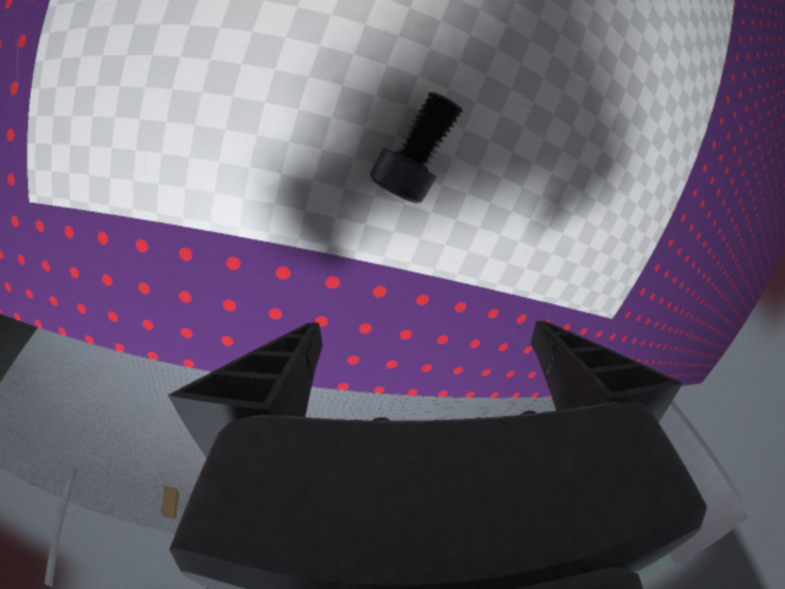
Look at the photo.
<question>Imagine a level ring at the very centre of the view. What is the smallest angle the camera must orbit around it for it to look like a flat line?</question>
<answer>54 degrees.</answer>
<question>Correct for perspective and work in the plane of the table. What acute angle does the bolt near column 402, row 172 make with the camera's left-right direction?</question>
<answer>61 degrees.</answer>
